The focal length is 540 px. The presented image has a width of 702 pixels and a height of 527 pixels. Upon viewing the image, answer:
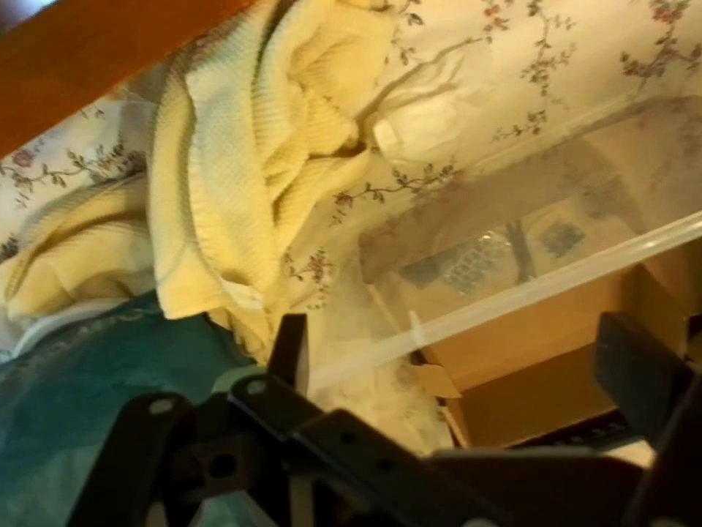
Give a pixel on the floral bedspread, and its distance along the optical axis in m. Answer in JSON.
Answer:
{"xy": [585, 44], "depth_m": 0.495}

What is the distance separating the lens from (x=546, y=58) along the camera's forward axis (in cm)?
50.1

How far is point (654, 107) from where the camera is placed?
511 mm

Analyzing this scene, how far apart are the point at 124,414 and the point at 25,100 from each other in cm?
38.5

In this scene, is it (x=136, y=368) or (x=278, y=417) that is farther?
(x=136, y=368)

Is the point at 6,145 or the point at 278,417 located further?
the point at 6,145

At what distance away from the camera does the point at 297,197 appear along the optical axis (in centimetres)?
43.2

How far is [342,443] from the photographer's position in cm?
8.9

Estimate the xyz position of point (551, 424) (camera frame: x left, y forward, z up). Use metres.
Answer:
(-0.232, 0.619, -0.187)

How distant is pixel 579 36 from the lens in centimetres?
49.2

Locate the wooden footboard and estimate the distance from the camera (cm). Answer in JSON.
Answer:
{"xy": [30, 96], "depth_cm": 39.8}

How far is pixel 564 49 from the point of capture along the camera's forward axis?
49.7 cm

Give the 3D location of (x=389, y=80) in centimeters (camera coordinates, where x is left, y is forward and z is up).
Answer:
(-3.6, 50.7, 17.2)

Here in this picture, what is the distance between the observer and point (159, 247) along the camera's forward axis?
450 millimetres

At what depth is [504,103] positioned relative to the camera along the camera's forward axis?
516mm

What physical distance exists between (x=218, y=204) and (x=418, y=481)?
1.172ft

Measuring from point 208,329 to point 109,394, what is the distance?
0.362ft

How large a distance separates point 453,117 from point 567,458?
1.414 ft

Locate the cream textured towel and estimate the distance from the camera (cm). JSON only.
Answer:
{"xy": [241, 161], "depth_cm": 38.6}

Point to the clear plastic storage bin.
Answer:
(614, 258)

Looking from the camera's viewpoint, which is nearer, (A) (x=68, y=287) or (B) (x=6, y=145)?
(B) (x=6, y=145)

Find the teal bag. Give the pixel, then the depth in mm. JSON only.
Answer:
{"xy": [96, 396], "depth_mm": 436}
